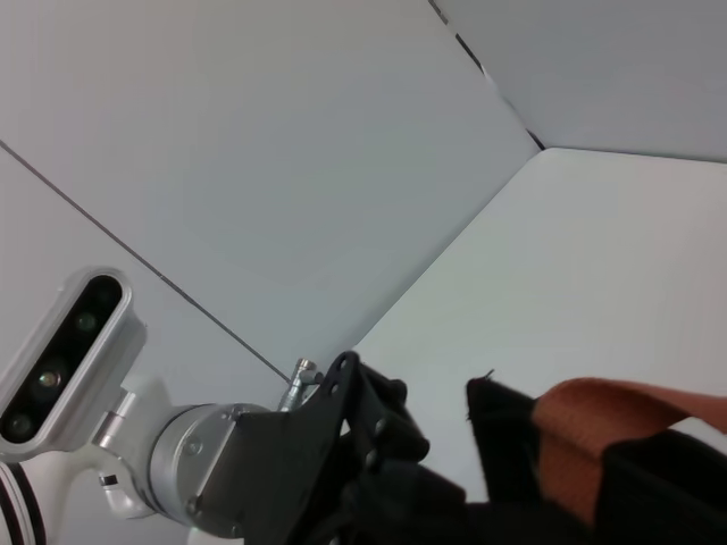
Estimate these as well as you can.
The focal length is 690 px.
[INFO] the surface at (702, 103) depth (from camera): 54.2cm
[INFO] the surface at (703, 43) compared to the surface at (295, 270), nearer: the surface at (703, 43)
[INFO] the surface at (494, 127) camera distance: 82.1cm
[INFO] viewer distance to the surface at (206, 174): 72.2cm
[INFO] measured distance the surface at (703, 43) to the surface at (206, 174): 47.3cm
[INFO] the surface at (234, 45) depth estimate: 70.3cm
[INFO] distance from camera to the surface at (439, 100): 79.1cm
